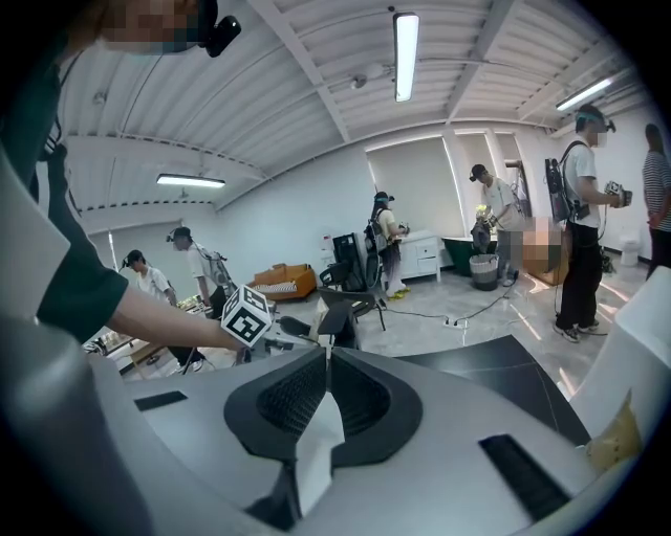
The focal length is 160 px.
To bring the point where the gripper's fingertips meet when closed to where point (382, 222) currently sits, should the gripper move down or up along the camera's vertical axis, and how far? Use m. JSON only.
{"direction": "up", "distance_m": 0.629}

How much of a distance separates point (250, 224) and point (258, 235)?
1.122ft

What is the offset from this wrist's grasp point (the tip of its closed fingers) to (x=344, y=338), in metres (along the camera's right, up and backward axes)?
(0.029, -0.082, -0.183)

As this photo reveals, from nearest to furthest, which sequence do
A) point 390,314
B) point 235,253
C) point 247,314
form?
point 247,314 → point 390,314 → point 235,253

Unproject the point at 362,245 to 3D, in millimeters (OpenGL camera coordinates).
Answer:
(543, 429, -2900)

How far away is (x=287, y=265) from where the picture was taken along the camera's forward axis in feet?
11.031

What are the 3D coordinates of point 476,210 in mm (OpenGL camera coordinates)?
(2533, 1019, -2139)

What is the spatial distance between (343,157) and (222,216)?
324.8 centimetres

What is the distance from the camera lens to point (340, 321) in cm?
26.8

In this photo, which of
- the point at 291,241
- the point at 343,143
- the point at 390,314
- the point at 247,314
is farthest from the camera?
the point at 291,241

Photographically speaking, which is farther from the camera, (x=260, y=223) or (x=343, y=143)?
(x=260, y=223)

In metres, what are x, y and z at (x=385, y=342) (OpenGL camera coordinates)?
(0.501, -0.716, -1.399)

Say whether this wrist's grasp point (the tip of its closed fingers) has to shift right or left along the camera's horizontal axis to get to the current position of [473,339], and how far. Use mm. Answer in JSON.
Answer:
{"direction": "right", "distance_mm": 1209}

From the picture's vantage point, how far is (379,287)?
269.4 centimetres

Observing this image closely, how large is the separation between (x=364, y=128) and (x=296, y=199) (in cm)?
182.2

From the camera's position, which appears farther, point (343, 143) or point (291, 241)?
point (291, 241)

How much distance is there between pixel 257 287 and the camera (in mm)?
3244

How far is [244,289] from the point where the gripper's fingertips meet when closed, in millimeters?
239

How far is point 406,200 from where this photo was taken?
8.478 ft

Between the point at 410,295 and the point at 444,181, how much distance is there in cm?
218.5

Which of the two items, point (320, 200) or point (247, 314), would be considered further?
point (320, 200)

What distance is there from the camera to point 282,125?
173.3cm

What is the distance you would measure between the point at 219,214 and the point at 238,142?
239.2 cm

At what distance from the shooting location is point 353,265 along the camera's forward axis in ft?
8.750

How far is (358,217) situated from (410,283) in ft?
4.870

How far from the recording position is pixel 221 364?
149.9 cm

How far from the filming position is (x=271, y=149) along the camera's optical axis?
2227mm
